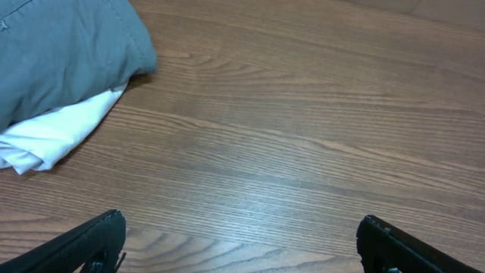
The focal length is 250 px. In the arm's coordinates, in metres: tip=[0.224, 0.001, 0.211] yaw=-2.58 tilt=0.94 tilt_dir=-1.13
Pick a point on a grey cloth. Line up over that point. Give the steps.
Grey cloth: at (76, 46)
Going straight down, the gripper lands at: (210, 249)
Error right in the image ≈ -0.178 m
Error up in the image ≈ 0.211 m
Image right, in the arm's axes = (cos(yaw), sin(yaw)) = (cos(-2.58), sin(-2.58)) = (-0.846, -0.533)
Image up, in the arm's axes = (-sin(yaw), cos(yaw)) = (0.533, -0.846)
Move = error right × image right + error up × image up = -0.178 × (-0.846, -0.533) + 0.211 × (0.533, -0.846) = (0.263, -0.084) m
New position = tip + move = (0.224, 0.001) + (0.263, -0.084) = (0.487, -0.083) m
Length of the move = √(0.263² + (-0.084)²) = 0.276 m
Already lined up (within 0.02 m)? 0.276 ≥ 0.02, so no
